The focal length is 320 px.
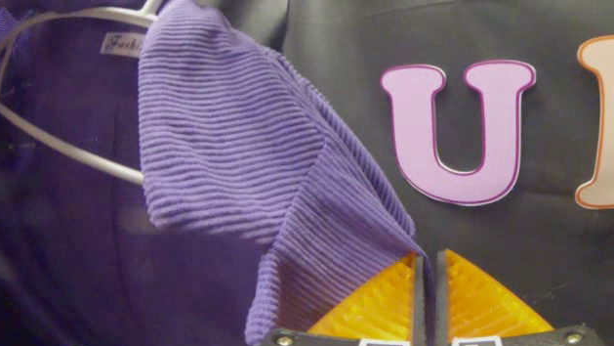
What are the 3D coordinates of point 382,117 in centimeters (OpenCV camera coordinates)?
(14.7, -12.3, 59.3)

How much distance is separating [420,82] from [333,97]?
216 millimetres

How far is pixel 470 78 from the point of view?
42.8cm

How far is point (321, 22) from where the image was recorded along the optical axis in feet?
2.255

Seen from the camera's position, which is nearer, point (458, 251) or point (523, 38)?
point (523, 38)

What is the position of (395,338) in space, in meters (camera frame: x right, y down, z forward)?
(0.020, 0.057, 0.079)

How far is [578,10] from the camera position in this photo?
264 millimetres

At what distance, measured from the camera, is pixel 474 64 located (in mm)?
419

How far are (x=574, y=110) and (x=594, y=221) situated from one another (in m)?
0.203

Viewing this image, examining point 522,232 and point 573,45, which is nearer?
point 573,45

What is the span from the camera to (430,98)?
19.76 inches

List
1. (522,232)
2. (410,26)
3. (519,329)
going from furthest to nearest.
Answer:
1. (410,26)
2. (522,232)
3. (519,329)

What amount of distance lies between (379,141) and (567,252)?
16.81 inches

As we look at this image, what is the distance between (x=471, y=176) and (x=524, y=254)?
0.607ft

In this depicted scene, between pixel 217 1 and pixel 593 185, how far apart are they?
91.0 cm

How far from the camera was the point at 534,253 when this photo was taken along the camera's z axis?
0.404m

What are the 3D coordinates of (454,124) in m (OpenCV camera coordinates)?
(0.246, -0.091, 0.476)

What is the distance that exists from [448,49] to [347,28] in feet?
0.884

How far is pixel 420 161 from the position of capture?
0.543m

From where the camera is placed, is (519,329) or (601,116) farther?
(601,116)

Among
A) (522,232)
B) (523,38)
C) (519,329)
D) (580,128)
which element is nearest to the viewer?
(519,329)

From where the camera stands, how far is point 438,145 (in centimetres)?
50.8

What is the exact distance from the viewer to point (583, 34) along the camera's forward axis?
0.880 ft
